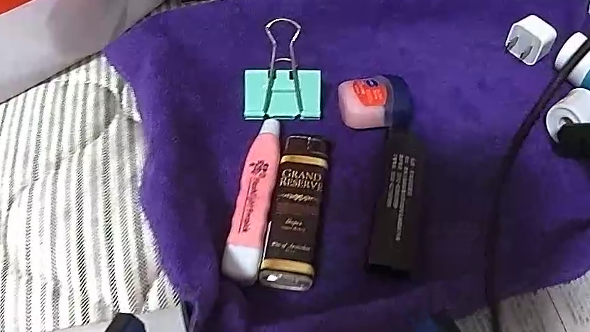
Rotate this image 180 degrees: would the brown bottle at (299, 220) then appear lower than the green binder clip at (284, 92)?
No
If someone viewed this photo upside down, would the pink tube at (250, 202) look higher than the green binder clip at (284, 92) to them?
Yes
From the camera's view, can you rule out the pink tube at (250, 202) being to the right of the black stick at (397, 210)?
Yes
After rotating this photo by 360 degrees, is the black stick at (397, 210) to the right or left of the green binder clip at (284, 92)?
Right
